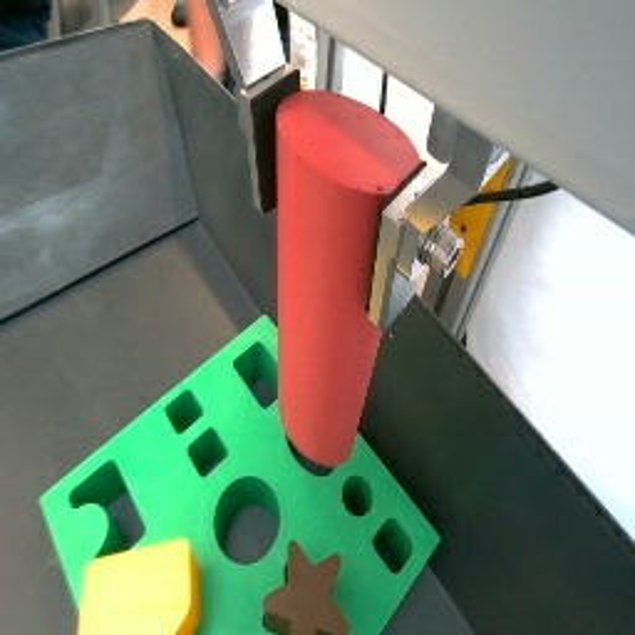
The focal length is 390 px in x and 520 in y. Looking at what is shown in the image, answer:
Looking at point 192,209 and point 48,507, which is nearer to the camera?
point 48,507

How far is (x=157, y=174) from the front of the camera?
52.1cm

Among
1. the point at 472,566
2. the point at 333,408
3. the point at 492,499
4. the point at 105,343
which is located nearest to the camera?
the point at 333,408

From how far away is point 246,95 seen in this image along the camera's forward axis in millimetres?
137

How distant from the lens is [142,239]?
511mm

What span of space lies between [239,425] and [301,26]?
29.2cm

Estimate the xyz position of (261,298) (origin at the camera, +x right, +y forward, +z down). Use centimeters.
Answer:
(-5.8, 46.7, -1.7)

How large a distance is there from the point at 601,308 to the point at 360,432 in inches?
8.46

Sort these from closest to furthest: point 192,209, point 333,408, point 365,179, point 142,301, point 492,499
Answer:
point 365,179
point 333,408
point 492,499
point 142,301
point 192,209

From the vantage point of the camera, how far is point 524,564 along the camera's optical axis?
0.275 meters

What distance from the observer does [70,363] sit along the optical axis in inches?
16.74

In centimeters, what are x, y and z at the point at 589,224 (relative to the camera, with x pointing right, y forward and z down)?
(20.3, 27.9, -5.1)

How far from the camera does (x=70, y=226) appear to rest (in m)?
0.473

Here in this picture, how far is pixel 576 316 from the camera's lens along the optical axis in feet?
1.002

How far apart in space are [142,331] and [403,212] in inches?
15.99

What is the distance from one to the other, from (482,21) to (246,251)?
0.420 metres

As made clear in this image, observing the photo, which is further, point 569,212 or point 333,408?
point 569,212

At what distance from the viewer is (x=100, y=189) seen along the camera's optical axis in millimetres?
489

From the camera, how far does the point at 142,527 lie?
0.347m

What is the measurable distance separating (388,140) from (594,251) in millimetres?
231

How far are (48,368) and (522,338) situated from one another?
1.595 feet

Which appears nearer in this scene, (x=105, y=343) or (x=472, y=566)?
(x=472, y=566)

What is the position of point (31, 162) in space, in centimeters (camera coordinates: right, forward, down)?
(-33.3, 45.6, -13.9)
